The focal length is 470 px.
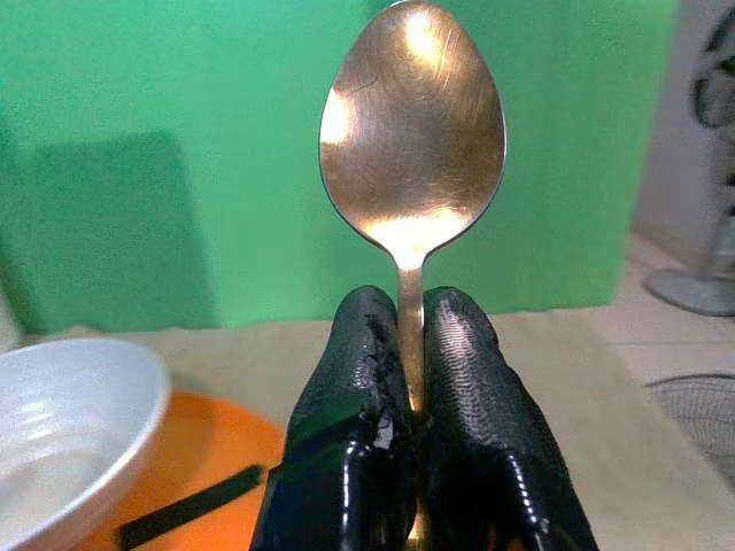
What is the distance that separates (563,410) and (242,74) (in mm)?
336

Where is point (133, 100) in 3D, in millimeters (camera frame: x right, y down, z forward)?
(-175, -128, 347)

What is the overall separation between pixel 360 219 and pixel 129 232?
1.112 ft

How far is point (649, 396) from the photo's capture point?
13.26 inches

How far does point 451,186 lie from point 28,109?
376mm

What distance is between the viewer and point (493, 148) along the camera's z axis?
110 mm

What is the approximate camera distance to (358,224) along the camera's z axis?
0.112 m

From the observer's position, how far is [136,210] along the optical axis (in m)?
0.380

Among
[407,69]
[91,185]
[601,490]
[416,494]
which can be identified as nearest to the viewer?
[416,494]

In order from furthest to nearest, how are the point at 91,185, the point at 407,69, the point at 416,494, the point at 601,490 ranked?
the point at 91,185 → the point at 601,490 → the point at 407,69 → the point at 416,494

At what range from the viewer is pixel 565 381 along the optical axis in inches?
13.97

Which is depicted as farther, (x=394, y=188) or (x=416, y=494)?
(x=394, y=188)

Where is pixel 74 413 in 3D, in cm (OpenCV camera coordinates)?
(-18.1, 8.8, 28.6)

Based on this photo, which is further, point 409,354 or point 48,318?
point 48,318

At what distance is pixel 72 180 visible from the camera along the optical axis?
1.210ft

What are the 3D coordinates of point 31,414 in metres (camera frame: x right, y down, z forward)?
(-0.201, 0.086, 0.277)

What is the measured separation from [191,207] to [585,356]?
1.133ft

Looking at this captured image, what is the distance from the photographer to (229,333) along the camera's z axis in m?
0.424

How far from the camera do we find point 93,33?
329 mm

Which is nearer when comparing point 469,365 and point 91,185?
point 469,365

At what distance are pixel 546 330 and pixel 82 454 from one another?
1.186 feet

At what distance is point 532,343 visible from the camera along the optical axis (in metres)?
0.398

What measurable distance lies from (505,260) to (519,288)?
1.34 inches
